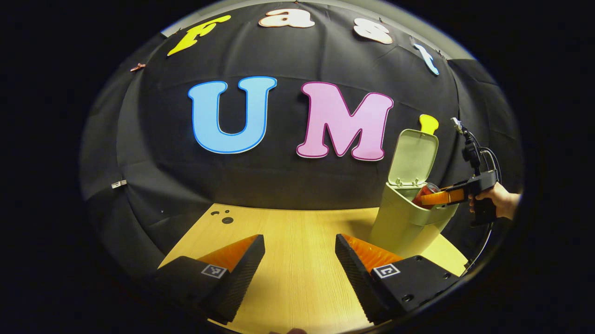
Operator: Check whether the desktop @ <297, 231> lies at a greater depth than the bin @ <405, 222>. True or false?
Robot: True.
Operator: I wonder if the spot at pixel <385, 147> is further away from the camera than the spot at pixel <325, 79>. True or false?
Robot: True.
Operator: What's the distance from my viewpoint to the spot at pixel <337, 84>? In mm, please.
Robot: 411 mm.
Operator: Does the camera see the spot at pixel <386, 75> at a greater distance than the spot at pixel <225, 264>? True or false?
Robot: True.
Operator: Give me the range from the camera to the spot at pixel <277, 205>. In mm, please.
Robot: 631 mm.
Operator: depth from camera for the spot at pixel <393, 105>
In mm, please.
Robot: 436 mm.
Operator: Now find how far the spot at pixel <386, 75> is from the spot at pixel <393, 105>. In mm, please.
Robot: 149 mm.
